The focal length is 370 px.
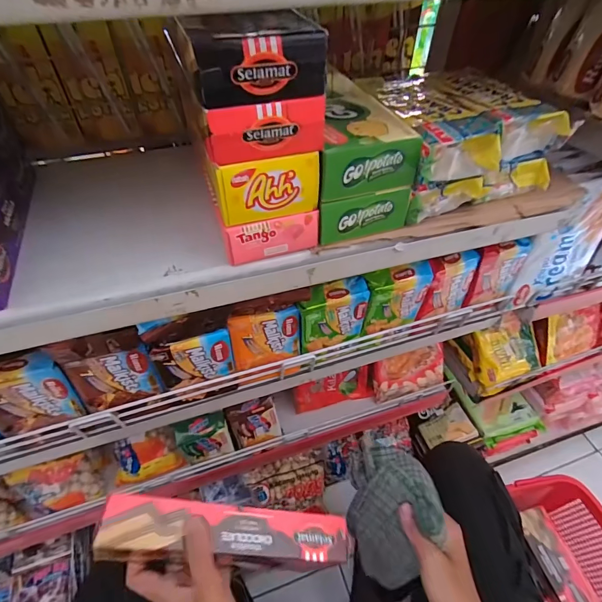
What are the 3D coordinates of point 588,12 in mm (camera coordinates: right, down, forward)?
(282, -282, 366)

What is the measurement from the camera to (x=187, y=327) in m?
0.346

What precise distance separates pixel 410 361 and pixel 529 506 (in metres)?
0.487

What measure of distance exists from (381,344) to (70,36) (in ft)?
1.597

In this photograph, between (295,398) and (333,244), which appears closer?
(333,244)

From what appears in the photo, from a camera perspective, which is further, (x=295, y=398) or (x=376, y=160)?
(x=295, y=398)

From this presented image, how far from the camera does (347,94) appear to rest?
13.43 inches

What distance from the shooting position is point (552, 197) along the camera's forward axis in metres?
0.377

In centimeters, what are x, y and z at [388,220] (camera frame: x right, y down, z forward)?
(7.8, -7.2, 33.3)

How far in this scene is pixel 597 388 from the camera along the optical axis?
2.787 feet

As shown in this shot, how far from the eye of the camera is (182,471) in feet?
1.948

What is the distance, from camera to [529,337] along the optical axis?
2.380 ft

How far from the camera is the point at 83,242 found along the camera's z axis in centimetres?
46.3

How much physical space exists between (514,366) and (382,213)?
0.565 metres

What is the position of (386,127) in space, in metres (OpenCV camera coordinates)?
(0.068, -0.137, 0.296)

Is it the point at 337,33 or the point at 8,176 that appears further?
the point at 337,33

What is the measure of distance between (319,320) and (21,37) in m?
0.409

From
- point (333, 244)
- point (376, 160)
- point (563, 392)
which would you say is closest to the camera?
point (376, 160)

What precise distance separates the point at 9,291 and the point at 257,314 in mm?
206

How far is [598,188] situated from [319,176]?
37.4cm

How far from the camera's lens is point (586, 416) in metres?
0.914

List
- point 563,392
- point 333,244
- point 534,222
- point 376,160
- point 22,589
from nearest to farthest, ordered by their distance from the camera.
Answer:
point 376,160 < point 333,244 < point 534,222 < point 22,589 < point 563,392

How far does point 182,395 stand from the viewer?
0.431 metres
